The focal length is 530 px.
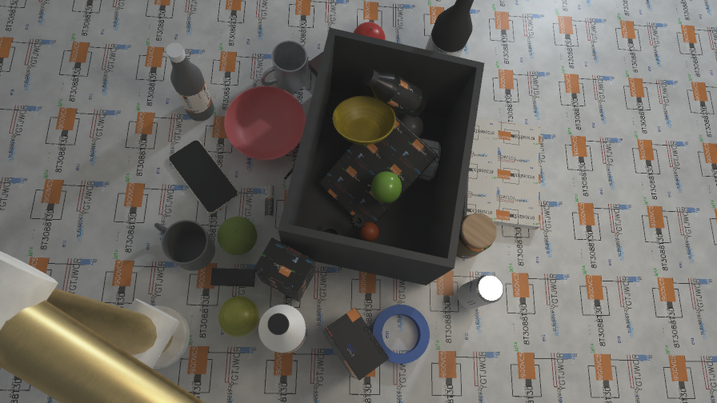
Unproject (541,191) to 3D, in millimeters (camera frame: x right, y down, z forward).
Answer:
(407, -22, 1172)

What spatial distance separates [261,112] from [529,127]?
0.600 metres

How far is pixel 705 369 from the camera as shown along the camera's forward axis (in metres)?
1.092

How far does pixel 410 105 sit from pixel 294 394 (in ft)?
1.958

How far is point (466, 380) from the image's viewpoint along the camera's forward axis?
3.419 feet

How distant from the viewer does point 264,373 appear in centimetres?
101.1

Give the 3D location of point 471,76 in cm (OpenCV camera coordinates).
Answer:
(22.0, -24.3, 102.2)

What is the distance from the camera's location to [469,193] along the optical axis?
112.7 centimetres

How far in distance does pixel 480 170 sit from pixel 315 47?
18.63 inches

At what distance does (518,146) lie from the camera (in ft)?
3.836

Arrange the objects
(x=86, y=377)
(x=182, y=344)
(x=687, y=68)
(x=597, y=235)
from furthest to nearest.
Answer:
1. (x=687, y=68)
2. (x=597, y=235)
3. (x=182, y=344)
4. (x=86, y=377)

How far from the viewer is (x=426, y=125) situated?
3.902ft

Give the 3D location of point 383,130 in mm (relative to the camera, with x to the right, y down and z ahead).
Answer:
(49, -138, 1025)

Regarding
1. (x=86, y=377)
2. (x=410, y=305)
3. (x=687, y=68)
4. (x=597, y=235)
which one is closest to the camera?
(x=86, y=377)

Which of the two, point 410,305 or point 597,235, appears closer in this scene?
point 410,305

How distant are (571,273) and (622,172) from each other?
277 mm

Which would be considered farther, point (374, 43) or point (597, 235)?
point (597, 235)

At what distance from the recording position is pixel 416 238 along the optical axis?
3.648 ft

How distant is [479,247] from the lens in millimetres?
1011

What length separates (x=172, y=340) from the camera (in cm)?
98.0

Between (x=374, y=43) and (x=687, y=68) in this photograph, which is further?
(x=687, y=68)

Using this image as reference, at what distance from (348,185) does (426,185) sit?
18.3 centimetres

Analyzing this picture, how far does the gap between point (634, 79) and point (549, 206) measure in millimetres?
413
